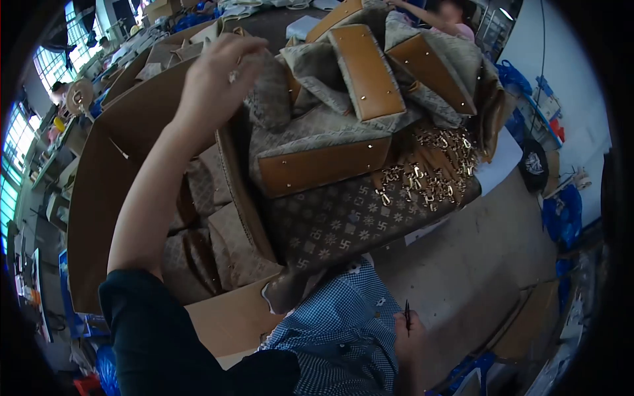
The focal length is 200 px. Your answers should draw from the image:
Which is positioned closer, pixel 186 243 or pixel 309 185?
pixel 309 185

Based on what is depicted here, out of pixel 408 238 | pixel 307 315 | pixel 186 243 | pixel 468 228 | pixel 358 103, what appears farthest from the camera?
pixel 468 228

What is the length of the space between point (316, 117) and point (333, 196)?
0.213 meters

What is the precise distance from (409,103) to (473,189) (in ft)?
1.182

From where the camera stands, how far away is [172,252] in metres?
0.669

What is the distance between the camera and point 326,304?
469mm

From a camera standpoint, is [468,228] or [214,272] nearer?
[214,272]

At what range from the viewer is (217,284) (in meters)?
0.704

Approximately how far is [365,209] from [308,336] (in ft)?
1.108

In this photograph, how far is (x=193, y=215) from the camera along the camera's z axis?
2.723 feet

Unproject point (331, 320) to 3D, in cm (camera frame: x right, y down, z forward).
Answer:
(5.5, 31.6, 44.9)

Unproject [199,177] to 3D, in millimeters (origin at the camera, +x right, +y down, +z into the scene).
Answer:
(-579, -109, 951)

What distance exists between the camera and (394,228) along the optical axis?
1.400 feet

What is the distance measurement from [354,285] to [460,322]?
3.842 feet

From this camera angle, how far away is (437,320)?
0.923 m

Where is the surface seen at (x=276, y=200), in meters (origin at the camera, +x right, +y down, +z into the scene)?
(-0.074, 0.007, 0.451)

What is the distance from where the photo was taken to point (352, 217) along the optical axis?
43.7 centimetres

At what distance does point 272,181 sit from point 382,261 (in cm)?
99.7

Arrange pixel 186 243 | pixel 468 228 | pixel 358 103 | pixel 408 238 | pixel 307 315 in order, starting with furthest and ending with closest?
pixel 468 228 > pixel 408 238 > pixel 186 243 > pixel 307 315 > pixel 358 103

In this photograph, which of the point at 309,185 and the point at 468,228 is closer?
the point at 309,185

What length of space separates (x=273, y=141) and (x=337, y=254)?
0.305m

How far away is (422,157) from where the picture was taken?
18.78 inches

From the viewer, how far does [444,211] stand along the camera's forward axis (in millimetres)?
461
